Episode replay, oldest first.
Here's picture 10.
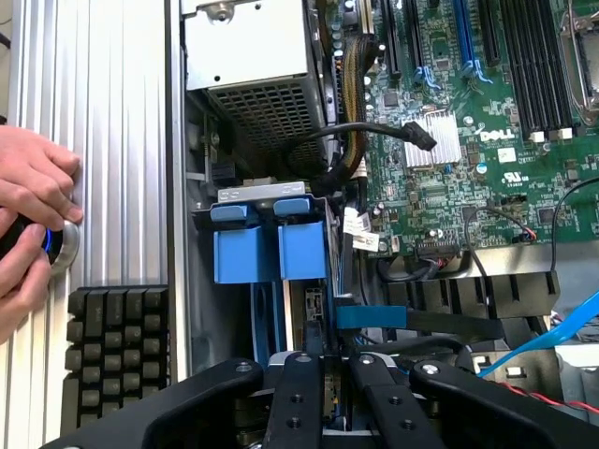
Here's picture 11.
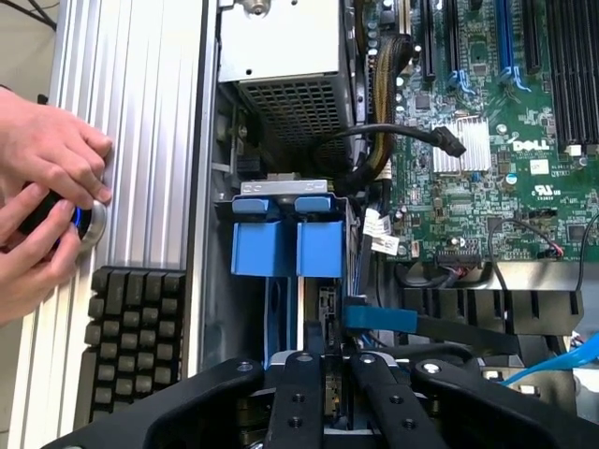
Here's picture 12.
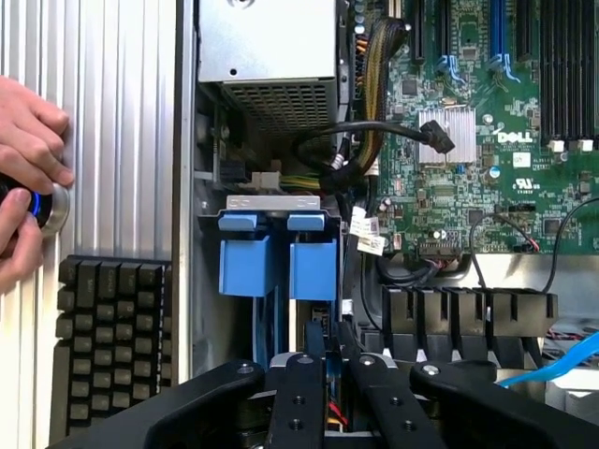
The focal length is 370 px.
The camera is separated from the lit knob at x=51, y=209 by 33.1 centimetres.
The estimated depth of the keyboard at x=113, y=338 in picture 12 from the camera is 30.9 centimetres.
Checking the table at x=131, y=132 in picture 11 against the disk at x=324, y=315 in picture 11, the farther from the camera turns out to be the table.
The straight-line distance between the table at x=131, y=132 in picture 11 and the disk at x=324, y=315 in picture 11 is 32.1 centimetres.
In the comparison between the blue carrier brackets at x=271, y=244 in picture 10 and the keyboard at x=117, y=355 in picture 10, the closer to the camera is the blue carrier brackets.
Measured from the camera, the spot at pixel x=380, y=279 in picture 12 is 29.9 centimetres away.
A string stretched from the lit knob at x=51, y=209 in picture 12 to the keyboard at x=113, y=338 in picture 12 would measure 13.1 centimetres.
